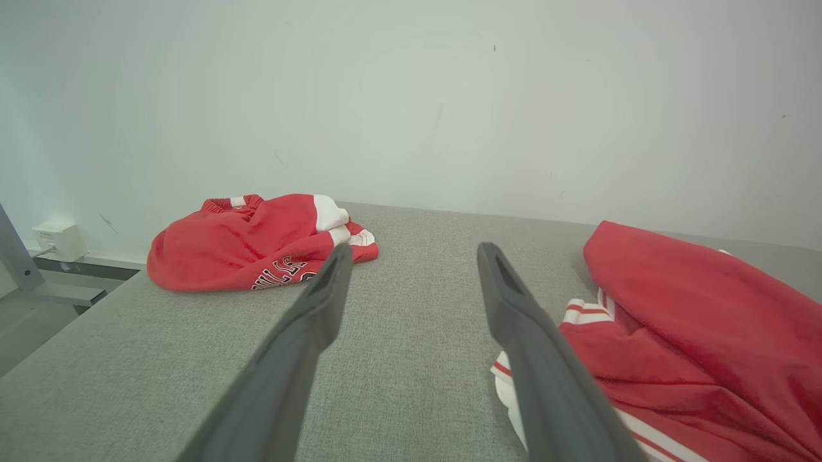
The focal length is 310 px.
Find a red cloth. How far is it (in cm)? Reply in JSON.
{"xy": [703, 358], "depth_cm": 20.9}
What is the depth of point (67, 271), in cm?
75.9
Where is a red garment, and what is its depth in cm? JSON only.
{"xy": [255, 242], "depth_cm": 31.7}
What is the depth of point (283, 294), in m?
0.288
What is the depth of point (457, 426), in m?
0.198
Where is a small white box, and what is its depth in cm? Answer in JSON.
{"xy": [67, 239], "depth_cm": 71.7}
